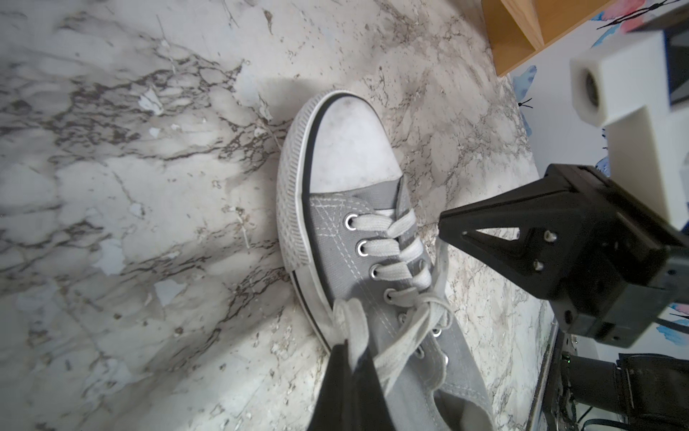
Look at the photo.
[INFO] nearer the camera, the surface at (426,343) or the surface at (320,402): the surface at (320,402)
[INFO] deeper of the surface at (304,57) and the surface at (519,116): the surface at (519,116)
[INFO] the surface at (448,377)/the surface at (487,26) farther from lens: the surface at (487,26)
